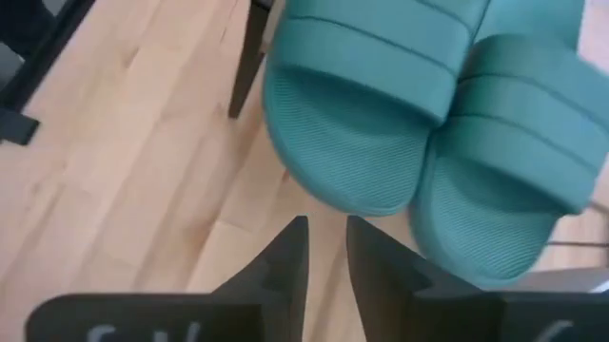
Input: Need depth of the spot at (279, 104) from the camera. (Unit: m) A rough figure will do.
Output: From the viewpoint of this photo, the spot at (279, 104) is 0.16 m away.
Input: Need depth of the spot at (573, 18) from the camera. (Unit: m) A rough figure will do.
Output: From the viewpoint of this photo, the spot at (573, 18) is 0.21 m away.
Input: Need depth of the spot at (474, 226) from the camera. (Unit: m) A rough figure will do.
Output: From the viewpoint of this photo, the spot at (474, 226) is 0.18 m away.
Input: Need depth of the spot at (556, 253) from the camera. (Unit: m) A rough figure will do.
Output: From the viewpoint of this photo, the spot at (556, 253) is 0.41 m away.
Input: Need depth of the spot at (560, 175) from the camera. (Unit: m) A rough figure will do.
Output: From the viewpoint of this photo, the spot at (560, 175) is 0.16 m away.
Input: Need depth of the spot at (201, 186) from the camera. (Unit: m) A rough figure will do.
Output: From the viewpoint of this photo, the spot at (201, 186) is 0.30 m away.
